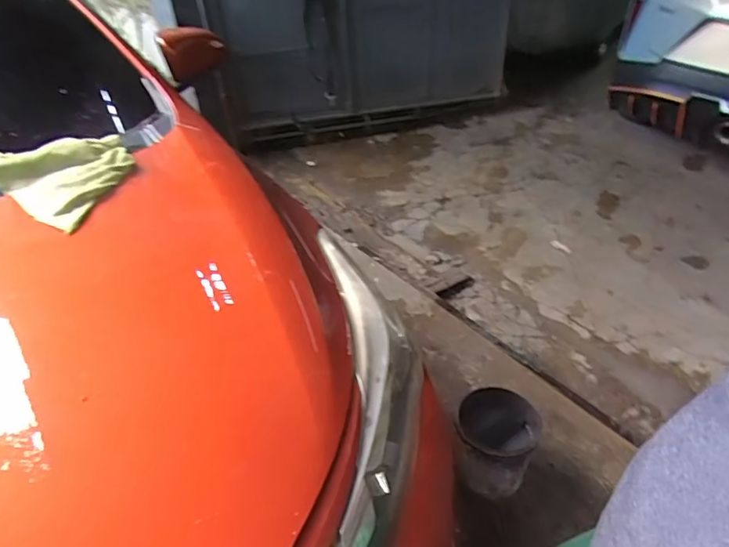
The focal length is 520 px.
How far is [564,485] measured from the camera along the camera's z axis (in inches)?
59.98

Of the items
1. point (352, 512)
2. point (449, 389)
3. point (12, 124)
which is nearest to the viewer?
point (352, 512)

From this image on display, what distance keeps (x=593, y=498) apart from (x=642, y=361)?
76.9 cm

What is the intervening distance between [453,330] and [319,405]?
1471 mm

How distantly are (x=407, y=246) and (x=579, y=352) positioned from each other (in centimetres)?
99.3

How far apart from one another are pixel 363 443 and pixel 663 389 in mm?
1689

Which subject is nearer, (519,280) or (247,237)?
(247,237)

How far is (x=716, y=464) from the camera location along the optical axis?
0.32m

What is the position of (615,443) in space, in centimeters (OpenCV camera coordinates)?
(79.5, 54.0, 163.5)

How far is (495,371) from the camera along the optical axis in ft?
6.39

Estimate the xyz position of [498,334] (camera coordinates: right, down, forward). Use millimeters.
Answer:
(559, 253, 2151)

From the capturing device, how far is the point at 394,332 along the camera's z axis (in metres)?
0.87

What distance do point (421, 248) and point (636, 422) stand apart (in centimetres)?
127.5

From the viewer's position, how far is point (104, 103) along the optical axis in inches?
79.50

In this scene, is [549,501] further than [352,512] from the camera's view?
Yes

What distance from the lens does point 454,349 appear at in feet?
6.61

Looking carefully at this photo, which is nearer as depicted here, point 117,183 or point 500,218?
point 117,183

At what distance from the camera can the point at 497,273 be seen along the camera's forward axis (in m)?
2.47

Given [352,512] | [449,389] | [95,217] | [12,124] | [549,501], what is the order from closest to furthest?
[352,512] < [95,217] < [12,124] < [549,501] < [449,389]

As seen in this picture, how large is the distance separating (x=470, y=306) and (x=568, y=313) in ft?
1.39

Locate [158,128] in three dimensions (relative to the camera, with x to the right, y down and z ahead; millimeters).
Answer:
(-469, -329, 1183)

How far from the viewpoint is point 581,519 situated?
1.43 metres

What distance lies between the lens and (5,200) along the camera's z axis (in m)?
0.90
